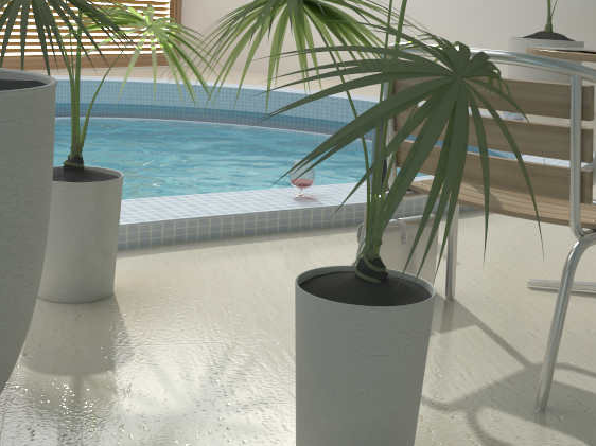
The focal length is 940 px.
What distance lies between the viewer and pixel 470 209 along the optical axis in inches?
155

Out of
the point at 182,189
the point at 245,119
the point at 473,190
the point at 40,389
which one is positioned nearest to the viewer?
the point at 40,389

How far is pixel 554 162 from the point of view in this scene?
4847 mm

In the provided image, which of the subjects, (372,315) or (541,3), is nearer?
(372,315)

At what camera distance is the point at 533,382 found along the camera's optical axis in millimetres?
2123

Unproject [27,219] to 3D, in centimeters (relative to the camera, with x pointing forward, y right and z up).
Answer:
(155, -44, 1)

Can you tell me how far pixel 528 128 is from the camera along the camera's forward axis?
201cm

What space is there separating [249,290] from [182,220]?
0.57 m

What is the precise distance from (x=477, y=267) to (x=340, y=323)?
5.21 feet

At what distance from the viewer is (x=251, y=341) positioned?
2283 mm

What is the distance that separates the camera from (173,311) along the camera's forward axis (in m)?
2.46

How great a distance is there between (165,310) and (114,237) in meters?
0.24

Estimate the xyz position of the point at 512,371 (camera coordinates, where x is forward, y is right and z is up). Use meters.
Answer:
(2.18, 0.49, -0.34)

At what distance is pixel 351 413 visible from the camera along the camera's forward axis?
1.59 metres

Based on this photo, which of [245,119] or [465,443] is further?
[245,119]

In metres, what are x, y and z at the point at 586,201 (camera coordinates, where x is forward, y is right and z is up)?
(1.98, 0.61, 0.04)

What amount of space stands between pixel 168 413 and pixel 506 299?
48.1 inches

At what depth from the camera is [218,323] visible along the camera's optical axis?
2.40m

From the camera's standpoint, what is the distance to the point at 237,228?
327 centimetres

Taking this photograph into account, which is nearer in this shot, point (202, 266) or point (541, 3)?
point (202, 266)

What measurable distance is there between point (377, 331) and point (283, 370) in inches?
24.1

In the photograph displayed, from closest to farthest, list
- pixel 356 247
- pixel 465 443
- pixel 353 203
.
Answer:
1. pixel 465 443
2. pixel 356 247
3. pixel 353 203

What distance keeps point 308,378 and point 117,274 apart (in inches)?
49.7
